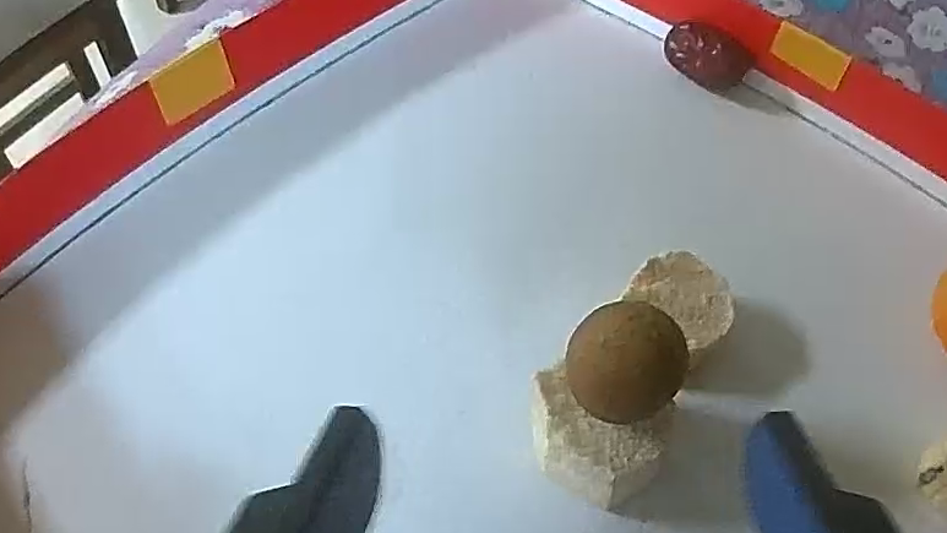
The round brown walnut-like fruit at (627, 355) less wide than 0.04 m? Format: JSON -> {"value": true}
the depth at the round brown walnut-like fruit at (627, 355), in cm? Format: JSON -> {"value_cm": 12.9}
